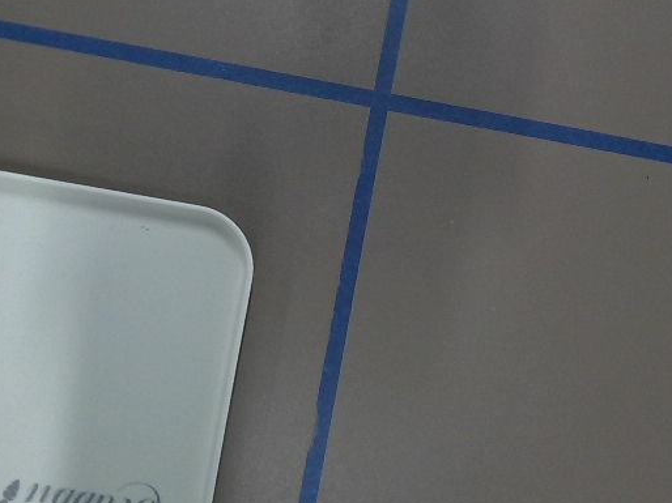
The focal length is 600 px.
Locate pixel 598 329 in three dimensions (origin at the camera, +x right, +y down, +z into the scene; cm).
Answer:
(15.4, 4.6, 35.7)

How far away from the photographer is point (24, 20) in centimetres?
34.0

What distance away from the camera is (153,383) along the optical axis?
0.341 m

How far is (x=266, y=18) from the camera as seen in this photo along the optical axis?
0.347m

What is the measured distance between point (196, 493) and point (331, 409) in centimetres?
8.8

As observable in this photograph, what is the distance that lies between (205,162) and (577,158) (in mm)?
217

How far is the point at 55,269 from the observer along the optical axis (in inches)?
13.28

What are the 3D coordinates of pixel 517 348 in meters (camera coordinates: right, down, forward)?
(0.106, 0.056, 0.355)

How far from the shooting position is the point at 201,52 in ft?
1.132

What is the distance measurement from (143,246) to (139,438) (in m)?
0.108

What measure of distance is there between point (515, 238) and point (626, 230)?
0.067 m

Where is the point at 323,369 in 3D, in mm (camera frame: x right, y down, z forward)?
(-7, 68, 349)

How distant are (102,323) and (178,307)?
1.70 inches

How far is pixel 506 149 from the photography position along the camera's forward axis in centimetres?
35.4

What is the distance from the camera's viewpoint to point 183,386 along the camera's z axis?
1.120 ft

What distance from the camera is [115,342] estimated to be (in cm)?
33.9

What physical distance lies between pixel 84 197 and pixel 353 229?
6.03 inches

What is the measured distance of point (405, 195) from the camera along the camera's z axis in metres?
0.351
